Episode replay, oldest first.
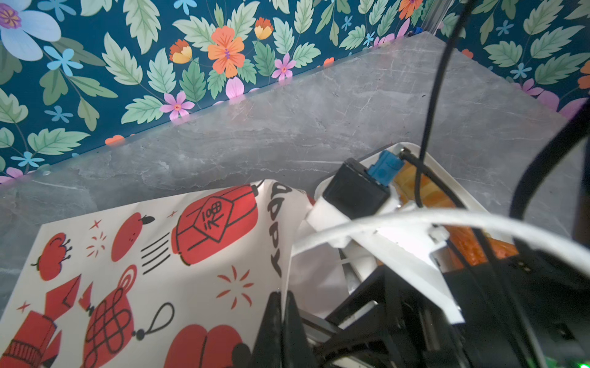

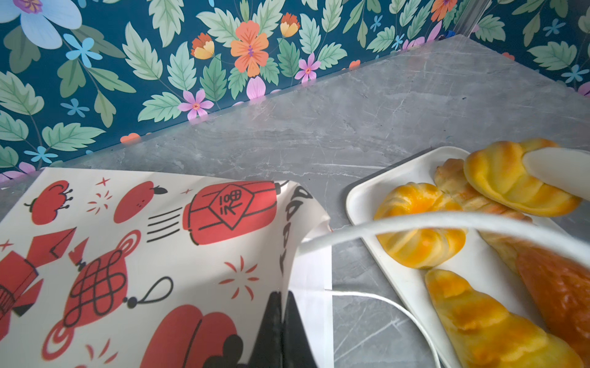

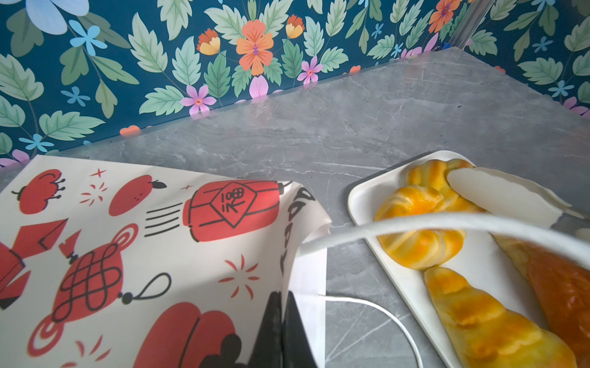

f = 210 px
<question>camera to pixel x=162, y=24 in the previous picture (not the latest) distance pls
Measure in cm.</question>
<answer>29.5 cm</answer>
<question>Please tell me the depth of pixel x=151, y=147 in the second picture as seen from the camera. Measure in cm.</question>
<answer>34.8 cm</answer>
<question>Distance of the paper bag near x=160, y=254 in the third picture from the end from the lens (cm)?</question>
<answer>17.6 cm</answer>
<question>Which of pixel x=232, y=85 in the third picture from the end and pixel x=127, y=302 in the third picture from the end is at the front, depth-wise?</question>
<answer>pixel x=127, y=302 in the third picture from the end</answer>
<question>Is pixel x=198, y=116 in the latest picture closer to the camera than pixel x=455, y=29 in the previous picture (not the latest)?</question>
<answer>yes</answer>
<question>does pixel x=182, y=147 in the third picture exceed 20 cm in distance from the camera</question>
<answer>yes</answer>
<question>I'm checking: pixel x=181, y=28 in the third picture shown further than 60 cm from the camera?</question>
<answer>no</answer>
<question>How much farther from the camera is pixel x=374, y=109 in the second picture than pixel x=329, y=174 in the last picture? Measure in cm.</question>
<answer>7.2 cm</answer>
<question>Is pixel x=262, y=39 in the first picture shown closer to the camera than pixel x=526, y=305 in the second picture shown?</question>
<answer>no</answer>
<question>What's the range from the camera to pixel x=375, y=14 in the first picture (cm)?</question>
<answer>49.3 cm</answer>
